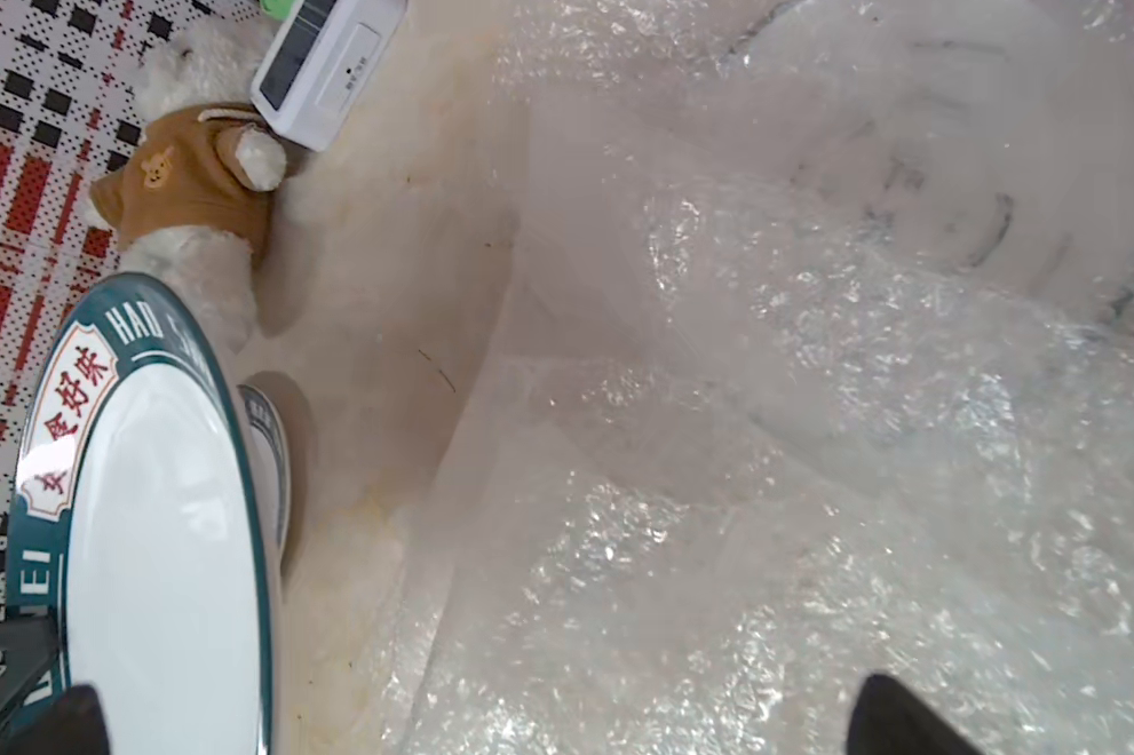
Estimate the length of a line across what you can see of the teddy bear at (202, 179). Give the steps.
Actual span ≈ 12.6 cm
Edges: (124, 164), (272, 194)
Span in the image = √((272 − 124)² + (194 − 164)²) = 151 px
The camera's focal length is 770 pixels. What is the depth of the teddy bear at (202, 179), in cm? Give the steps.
Depth = focal length × actual span ÷ span in the image = 770 × 12.6 ÷ 151 = 64.3 cm
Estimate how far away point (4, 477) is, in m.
0.723
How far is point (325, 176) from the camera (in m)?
0.604
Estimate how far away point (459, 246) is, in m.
0.464
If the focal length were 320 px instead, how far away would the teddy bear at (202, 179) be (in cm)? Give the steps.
Depth = focal length × actual span ÷ span in the image = 320 × 12.6 ÷ 151 = 26.7 cm
